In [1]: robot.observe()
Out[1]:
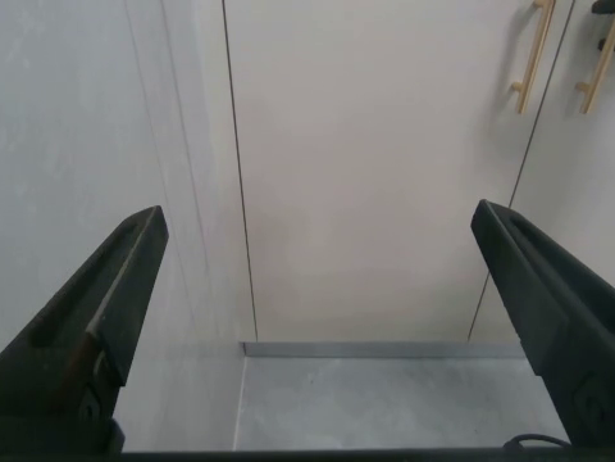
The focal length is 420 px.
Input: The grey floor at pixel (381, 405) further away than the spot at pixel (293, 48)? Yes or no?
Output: yes
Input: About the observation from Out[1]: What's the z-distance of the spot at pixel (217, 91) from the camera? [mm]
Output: Estimated at 534 millimetres.
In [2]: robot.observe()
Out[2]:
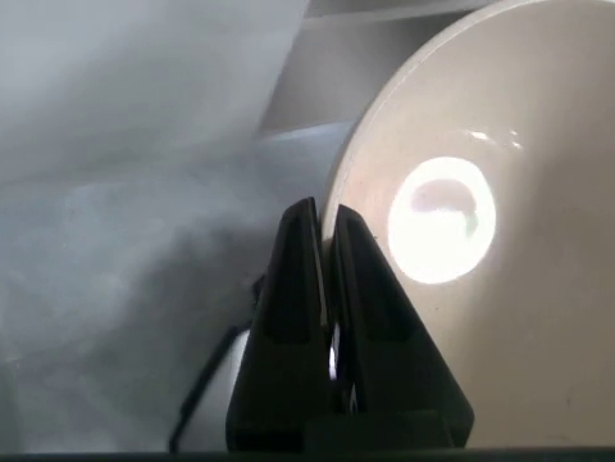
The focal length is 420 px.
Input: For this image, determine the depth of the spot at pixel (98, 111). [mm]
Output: Its depth is about 349 millimetres.
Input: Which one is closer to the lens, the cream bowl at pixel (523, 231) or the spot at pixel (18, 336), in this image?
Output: The nearer one is the cream bowl at pixel (523, 231).
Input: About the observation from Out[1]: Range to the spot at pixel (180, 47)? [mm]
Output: Around 424 millimetres.
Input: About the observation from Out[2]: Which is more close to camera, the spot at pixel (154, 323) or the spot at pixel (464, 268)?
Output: It's the spot at pixel (464, 268).
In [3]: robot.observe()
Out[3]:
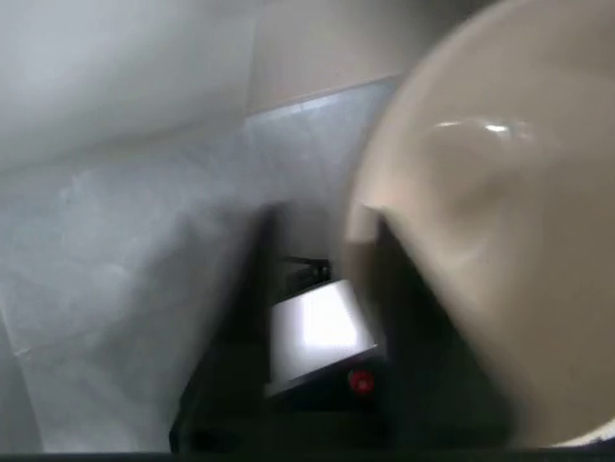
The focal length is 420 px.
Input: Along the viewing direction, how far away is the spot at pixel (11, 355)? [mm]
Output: Looks like 595 millimetres.
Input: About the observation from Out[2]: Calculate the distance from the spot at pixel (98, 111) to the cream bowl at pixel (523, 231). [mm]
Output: approx 336 millimetres
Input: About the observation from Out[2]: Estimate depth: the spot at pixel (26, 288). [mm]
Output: 615 millimetres, roughly.
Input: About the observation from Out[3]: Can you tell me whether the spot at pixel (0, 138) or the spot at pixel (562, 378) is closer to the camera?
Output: Closer: the spot at pixel (562, 378)
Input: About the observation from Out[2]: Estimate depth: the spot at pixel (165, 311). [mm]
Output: The spot at pixel (165, 311) sits about 673 millimetres away.
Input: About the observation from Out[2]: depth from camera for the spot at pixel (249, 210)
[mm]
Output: Maybe 723 millimetres.
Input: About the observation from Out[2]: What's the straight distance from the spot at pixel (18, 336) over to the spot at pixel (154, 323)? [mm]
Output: They're about 198 millimetres apart.
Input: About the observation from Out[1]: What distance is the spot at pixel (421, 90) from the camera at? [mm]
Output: Approximately 535 millimetres.
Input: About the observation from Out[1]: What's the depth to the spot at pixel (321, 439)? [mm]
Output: It's about 739 millimetres away.
